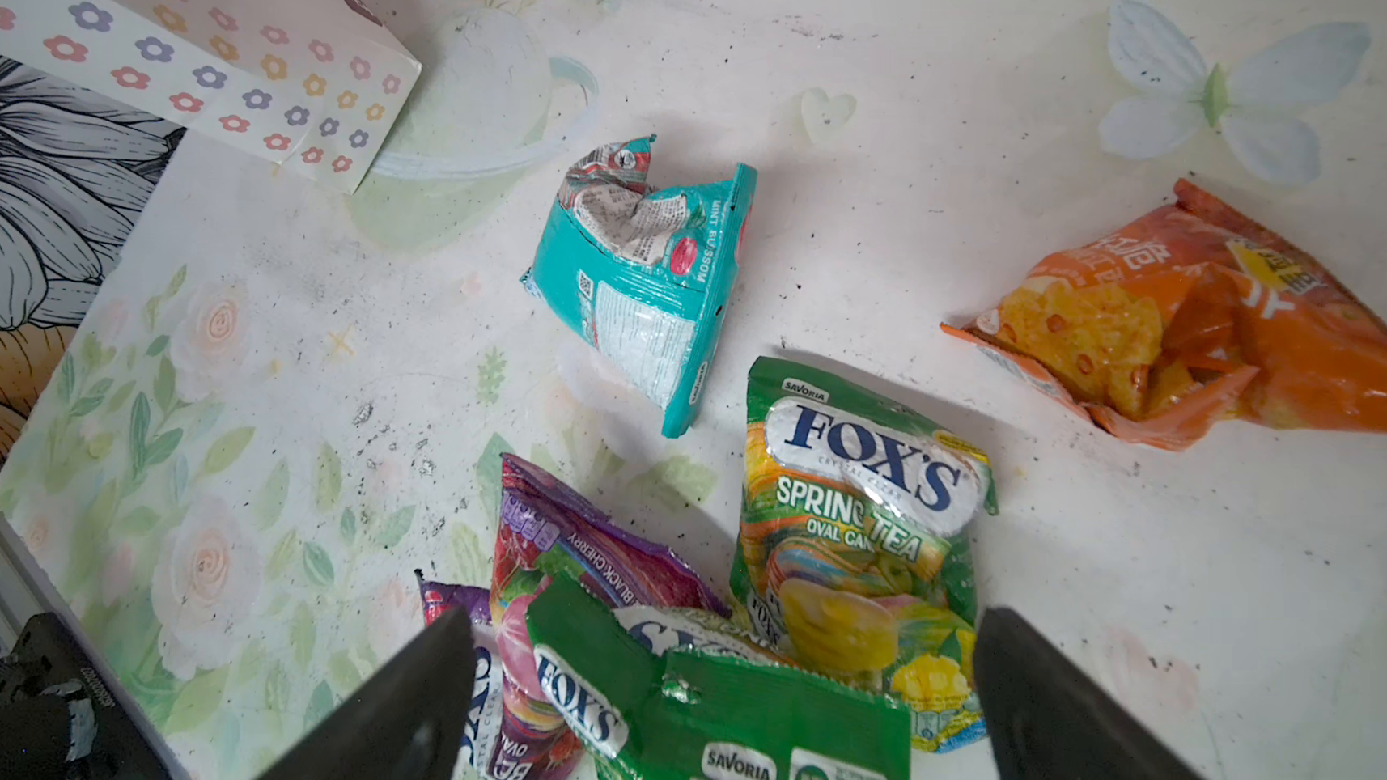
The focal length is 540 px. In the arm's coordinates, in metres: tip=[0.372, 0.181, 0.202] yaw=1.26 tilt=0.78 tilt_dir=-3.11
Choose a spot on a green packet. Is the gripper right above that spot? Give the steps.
Green packet: pixel (684, 717)
Going straight down, the gripper lands at: (826, 548)
Gap right in the image ~ -0.038 m
Gap up in the image ~ -0.041 m
Image right, in the arm's axes = (cos(yaw), sin(yaw)) = (cos(1.26), sin(1.26)) = (0.306, 0.952)
Image up, in the arm's axes = (-sin(yaw), cos(yaw)) = (-0.952, 0.306)
Move = gap right * image right + gap up * image up = -0.038 * (0.306, 0.952) + (-0.041) * (-0.952, 0.306) = (0.027, -0.049) m
Goal = tip + move = (0.372, 0.181) + (0.027, -0.049) = (0.399, 0.132) m
Distance to move = sqrt(0.027**2 + (-0.049)**2) = 0.056 m
Lined up (within 0.02 m)? 0.056 >= 0.02, so no
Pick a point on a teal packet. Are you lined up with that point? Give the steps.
Teal packet: pixel (629, 272)
Going straight down, the gripper lands at: (826, 548)
Gap right in the image ~ -0.087 m
Gap up in the image ~ 0.118 m
Image right, in the arm's axes = (cos(yaw), sin(yaw)) = (cos(1.26), sin(1.26)) = (0.306, 0.952)
Image up, in the arm's axes = (-sin(yaw), cos(yaw)) = (-0.952, 0.306)
Move = gap right * image right + gap up * image up = -0.087 * (0.306, 0.952) + 0.118 * (-0.952, 0.306) = (-0.139, -0.047) m
Goal = tip + move = (0.372, 0.181) + (-0.139, -0.047) = (0.233, 0.134) m
Distance to move = sqrt((-0.139)**2 + (-0.047)**2) = 0.147 m
Lined up (within 0.02 m)? 0.147 >= 0.02, so no
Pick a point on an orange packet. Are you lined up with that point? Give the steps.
Orange packet: pixel (1266, 346)
Going straight down, the gripper lands at: (826, 548)
Gap right in the image ~ 0.148 m
Gap up in the image ~ 0.063 m
Image right, in the arm's axes = (cos(yaw), sin(yaw)) = (cos(1.26), sin(1.26)) = (0.306, 0.952)
Image up, in the arm's axes = (-sin(yaw), cos(yaw)) = (-0.952, 0.306)
Move = gap right * image right + gap up * image up = 0.148 * (0.306, 0.952) + 0.063 * (-0.952, 0.306) = (-0.015, 0.160) m
Goal = tip + move = (0.372, 0.181) + (-0.015, 0.160) = (0.357, 0.341) m
Distance to move = sqrt((-0.015)**2 + 0.160**2) = 0.161 m
Lined up (within 0.02 m)? 0.161 >= 0.02, so no
